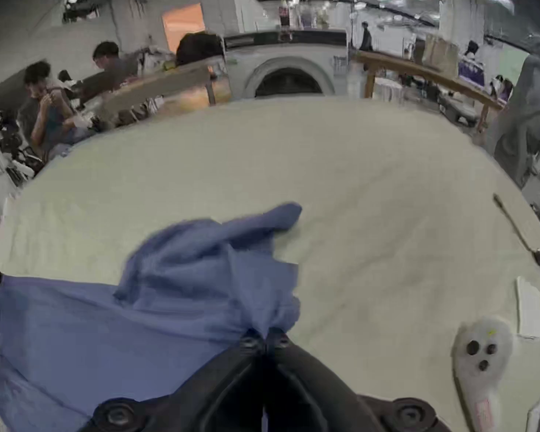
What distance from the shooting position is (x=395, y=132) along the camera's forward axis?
43.3cm

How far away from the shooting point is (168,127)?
589 mm

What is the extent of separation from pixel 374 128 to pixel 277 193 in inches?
13.78

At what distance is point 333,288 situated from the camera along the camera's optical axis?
7.11 inches

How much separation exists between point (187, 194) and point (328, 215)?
0.20 meters

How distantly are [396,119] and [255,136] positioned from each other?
432 millimetres

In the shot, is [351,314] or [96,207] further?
[96,207]

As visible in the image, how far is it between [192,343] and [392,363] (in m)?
0.17

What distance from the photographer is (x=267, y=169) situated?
0.33 meters

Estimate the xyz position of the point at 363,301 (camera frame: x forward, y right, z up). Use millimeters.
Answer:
(169, 87, -76)

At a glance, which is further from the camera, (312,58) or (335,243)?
(312,58)

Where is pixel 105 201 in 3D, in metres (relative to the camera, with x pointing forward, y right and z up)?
(0.325, -0.319, 0.038)

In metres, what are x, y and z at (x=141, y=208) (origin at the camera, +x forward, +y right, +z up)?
(0.291, -0.201, 0.017)

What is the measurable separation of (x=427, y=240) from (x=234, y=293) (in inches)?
9.03

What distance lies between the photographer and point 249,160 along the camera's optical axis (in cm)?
35.3

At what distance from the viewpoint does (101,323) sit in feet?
0.48

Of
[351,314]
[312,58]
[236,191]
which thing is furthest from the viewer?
[312,58]

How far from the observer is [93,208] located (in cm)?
31.4

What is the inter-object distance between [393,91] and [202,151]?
224.8cm

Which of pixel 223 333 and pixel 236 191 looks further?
pixel 236 191

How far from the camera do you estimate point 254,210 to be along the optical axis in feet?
0.86

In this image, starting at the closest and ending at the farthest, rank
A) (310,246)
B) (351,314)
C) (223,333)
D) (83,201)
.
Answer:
(223,333) → (351,314) → (310,246) → (83,201)

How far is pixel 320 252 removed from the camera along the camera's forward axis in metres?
0.21
